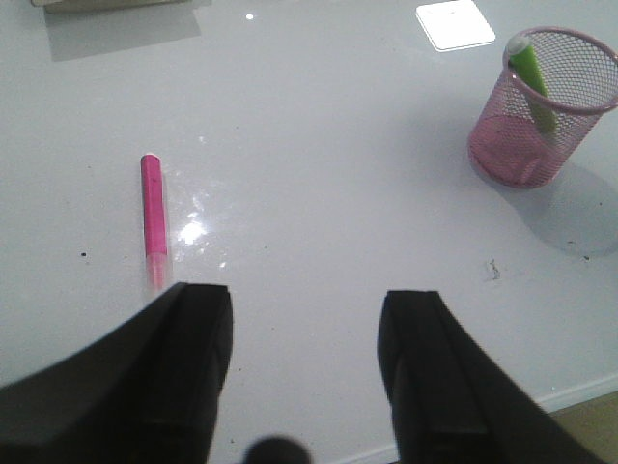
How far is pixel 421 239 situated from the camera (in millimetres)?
373

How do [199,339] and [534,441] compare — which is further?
[199,339]

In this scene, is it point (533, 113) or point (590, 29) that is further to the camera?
point (590, 29)

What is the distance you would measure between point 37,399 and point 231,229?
1.016 feet

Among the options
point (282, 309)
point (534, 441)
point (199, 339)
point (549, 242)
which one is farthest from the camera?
point (549, 242)

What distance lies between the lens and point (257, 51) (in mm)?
489

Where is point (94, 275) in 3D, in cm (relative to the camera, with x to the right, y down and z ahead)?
(-16.0, 4.8, 35.4)

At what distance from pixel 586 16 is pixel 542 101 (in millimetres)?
260

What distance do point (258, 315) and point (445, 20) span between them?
0.377m

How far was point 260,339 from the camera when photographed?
33.0cm

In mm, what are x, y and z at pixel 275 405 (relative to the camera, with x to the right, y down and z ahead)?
(-22, 126, 308)

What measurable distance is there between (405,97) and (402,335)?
0.392m

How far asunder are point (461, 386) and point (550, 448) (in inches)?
0.64

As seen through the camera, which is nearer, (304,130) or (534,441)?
(534,441)

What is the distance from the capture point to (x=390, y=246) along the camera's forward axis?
14.54 inches

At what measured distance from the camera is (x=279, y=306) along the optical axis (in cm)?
34.3

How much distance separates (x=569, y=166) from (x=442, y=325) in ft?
1.233

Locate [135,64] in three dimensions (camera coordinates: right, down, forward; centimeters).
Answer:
(-17.4, -14.6, 47.7)

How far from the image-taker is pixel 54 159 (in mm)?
412

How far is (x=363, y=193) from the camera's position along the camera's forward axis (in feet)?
1.298

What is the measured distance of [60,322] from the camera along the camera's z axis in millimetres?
334

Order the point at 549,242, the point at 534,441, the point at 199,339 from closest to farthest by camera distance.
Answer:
1. the point at 534,441
2. the point at 199,339
3. the point at 549,242

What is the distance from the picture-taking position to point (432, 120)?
17.29 inches
